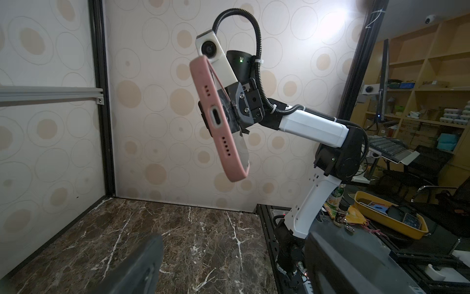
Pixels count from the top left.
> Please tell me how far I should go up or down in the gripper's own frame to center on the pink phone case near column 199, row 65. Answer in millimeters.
The gripper should go 84 mm up.
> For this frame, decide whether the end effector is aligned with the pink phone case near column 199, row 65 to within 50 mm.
no
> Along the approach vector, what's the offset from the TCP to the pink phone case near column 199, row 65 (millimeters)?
Estimated 38 mm.
